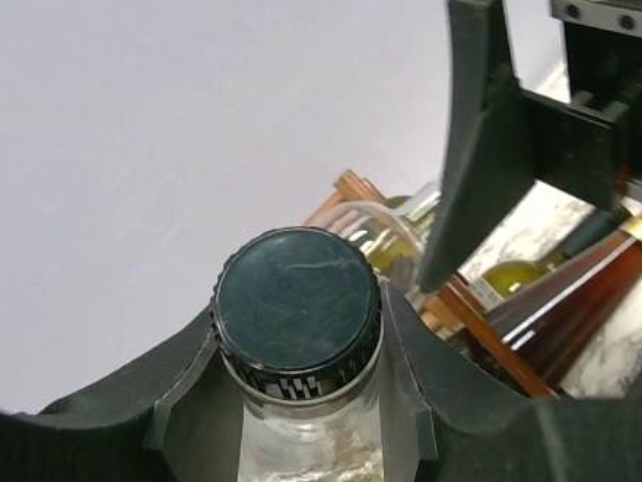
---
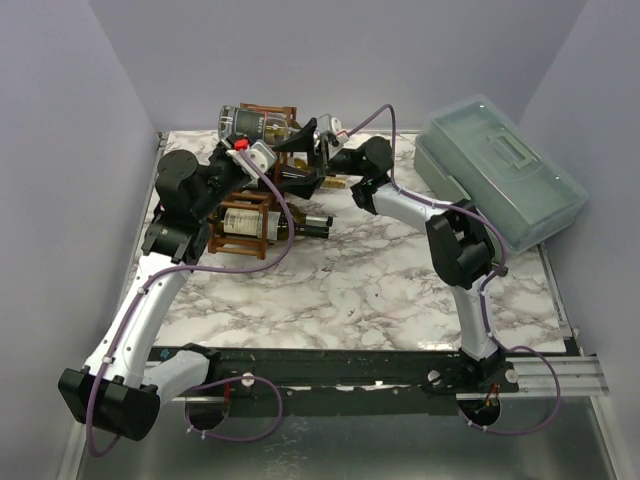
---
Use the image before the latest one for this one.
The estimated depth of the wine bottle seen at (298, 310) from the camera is 4 inches.
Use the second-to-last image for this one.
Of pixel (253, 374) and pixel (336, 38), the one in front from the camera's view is pixel (253, 374).
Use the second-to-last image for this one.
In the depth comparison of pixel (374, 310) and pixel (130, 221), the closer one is pixel (374, 310).
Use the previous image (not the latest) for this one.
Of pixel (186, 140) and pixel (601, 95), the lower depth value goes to pixel (601, 95).
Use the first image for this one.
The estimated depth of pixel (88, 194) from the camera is 22 inches.
